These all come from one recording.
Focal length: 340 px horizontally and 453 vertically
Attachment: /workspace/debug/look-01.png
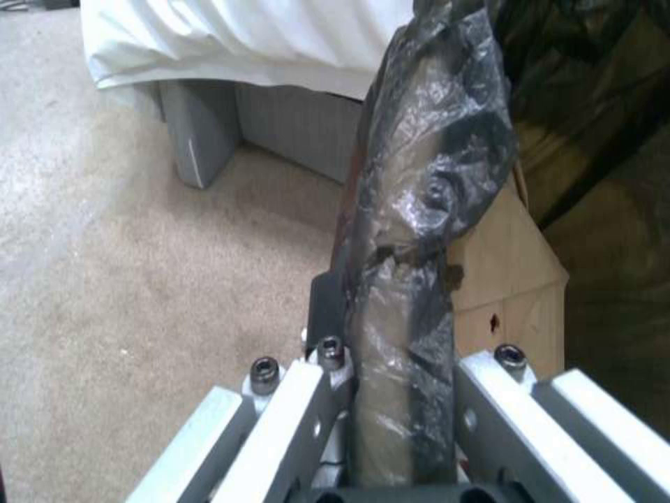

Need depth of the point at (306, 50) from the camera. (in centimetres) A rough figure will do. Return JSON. {"estimate_cm": 39}
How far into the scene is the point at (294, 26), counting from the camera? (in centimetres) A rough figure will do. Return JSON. {"estimate_cm": 38}
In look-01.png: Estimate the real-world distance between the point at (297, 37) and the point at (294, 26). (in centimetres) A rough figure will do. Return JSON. {"estimate_cm": 1}
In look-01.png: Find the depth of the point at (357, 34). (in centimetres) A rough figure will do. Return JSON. {"estimate_cm": 37}
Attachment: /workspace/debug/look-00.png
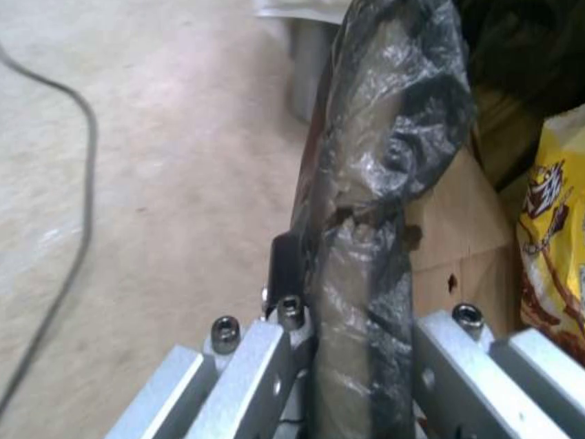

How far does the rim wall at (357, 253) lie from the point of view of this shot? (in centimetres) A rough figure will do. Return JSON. {"estimate_cm": 10}
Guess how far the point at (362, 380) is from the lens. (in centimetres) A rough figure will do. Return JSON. {"estimate_cm": 9}
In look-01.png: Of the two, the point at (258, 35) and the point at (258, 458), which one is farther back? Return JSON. {"estimate": "point at (258, 35)"}
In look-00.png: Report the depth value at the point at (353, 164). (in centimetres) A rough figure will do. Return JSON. {"estimate_cm": 11}
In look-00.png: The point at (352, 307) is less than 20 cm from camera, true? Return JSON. {"estimate": true}
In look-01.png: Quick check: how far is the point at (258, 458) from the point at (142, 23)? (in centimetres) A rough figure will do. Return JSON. {"estimate_cm": 49}
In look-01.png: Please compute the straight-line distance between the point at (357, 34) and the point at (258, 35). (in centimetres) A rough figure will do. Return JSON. {"estimate_cm": 12}
